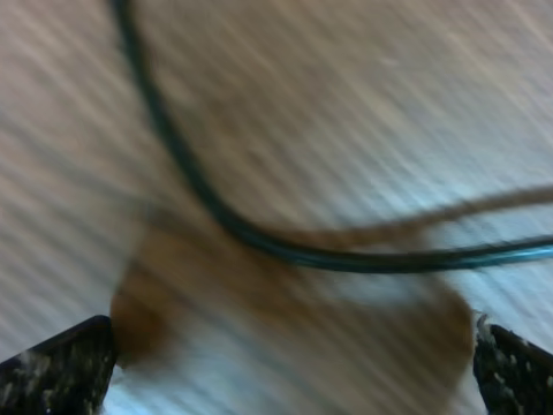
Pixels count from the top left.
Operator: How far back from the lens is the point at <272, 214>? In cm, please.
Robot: It's about 9.7 cm away.
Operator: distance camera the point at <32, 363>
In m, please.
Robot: Around 0.071 m.
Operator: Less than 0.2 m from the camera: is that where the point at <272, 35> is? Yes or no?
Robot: Yes
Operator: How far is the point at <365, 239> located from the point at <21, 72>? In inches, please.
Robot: Looks like 3.8 in.
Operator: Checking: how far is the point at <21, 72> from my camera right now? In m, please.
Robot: Around 0.097 m.
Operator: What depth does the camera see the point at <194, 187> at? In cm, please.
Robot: 9.7 cm.
